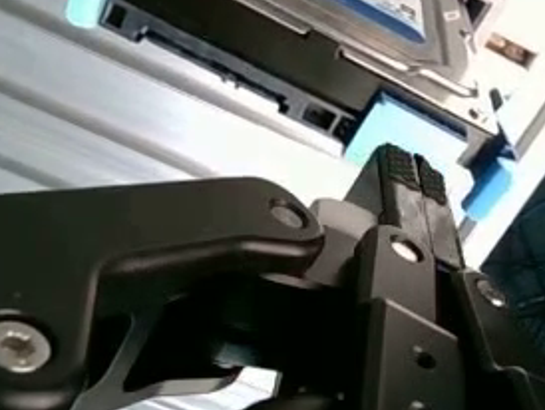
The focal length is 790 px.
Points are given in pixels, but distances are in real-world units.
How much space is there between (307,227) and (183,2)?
95 mm

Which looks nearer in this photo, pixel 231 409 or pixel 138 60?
pixel 138 60

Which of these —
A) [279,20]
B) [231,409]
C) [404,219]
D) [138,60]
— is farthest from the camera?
[231,409]

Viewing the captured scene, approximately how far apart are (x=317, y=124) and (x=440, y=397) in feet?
0.405

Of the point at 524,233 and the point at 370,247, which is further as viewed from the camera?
the point at 524,233

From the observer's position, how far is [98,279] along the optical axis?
8.7 cm

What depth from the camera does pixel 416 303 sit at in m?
0.111

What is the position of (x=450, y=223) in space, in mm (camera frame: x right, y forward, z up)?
(34, 148, -4)

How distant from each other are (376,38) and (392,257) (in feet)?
0.342

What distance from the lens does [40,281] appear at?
8.2 centimetres

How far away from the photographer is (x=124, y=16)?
0.640ft

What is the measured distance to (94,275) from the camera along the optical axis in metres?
0.087

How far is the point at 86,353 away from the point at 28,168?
34.4 cm

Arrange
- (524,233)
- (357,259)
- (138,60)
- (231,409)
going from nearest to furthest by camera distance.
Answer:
(357,259) < (138,60) < (231,409) < (524,233)

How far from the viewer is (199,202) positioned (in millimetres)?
109

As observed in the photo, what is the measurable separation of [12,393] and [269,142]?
12.46 inches

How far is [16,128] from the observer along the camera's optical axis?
393 millimetres

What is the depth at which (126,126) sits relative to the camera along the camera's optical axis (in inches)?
15.20

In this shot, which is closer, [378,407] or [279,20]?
[378,407]

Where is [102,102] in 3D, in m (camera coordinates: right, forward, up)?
(-0.078, 0.381, 0.047)

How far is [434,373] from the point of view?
9.1 cm

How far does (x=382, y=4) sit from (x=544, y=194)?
3.709ft

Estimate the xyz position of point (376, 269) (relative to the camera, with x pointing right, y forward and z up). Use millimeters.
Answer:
(15, 110, -9)
